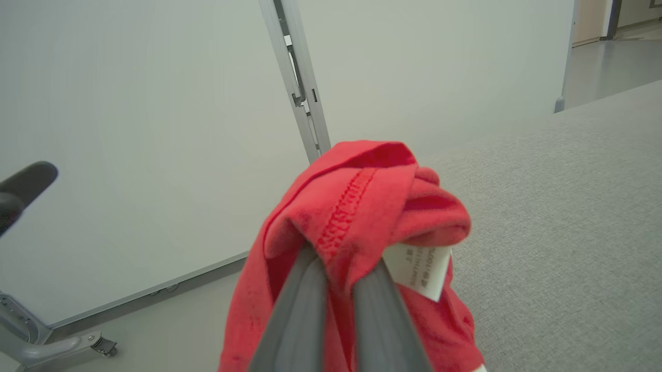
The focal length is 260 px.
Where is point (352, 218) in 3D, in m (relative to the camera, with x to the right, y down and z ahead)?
(0.006, 0.010, 0.075)

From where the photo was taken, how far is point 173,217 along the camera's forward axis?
0.71 m

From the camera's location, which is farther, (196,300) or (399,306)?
(196,300)

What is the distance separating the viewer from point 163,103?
60.0cm

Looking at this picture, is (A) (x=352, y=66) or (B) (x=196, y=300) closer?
(A) (x=352, y=66)

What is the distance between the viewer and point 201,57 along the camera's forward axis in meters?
0.59

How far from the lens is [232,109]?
25.64 inches

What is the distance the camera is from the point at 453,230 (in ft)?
0.31

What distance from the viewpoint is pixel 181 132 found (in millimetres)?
636

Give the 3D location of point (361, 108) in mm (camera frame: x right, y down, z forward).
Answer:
(90, -230, 746)

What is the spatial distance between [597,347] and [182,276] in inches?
36.33

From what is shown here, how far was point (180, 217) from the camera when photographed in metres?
0.72

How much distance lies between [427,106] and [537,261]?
66.3 cm

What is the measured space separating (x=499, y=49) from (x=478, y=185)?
70.2cm

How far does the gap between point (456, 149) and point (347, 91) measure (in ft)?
1.21

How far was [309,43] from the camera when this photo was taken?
64.2 cm

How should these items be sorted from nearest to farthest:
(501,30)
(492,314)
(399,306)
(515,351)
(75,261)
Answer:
(399,306) < (515,351) < (492,314) < (75,261) < (501,30)
